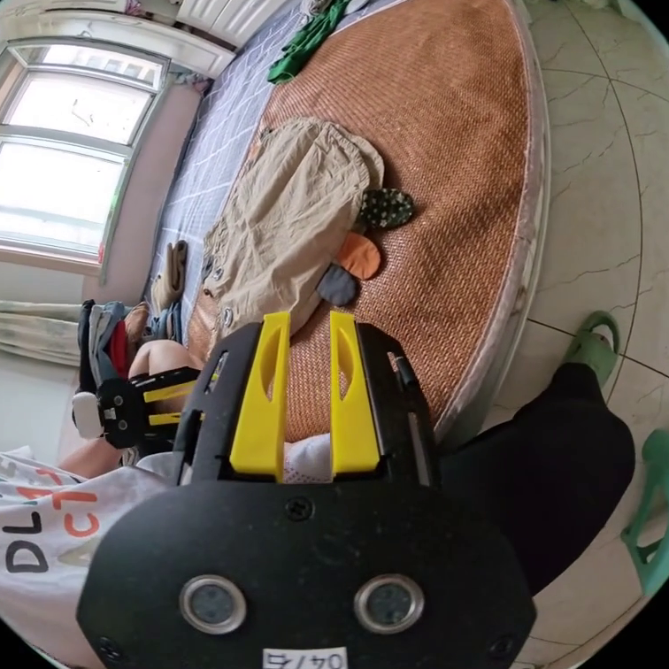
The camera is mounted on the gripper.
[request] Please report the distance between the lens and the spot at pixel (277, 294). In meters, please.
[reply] Looks like 0.390 m.
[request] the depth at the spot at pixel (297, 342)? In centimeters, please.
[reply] Somewhere near 38.5 cm.
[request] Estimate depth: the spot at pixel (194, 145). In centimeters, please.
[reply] 159.2 cm from the camera.
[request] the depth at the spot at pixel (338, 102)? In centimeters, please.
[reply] Its depth is about 40.2 cm.
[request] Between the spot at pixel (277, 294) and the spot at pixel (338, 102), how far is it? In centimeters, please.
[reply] 45.5 cm or so.
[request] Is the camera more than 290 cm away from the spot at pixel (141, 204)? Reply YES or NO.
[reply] NO
